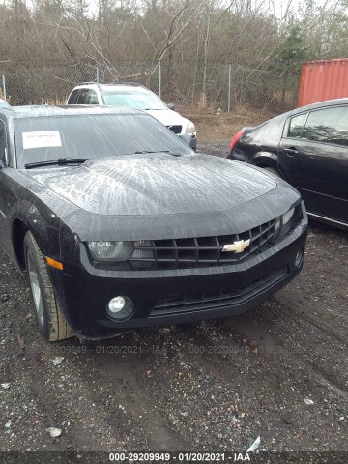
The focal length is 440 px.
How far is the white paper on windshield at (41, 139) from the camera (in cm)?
366.8
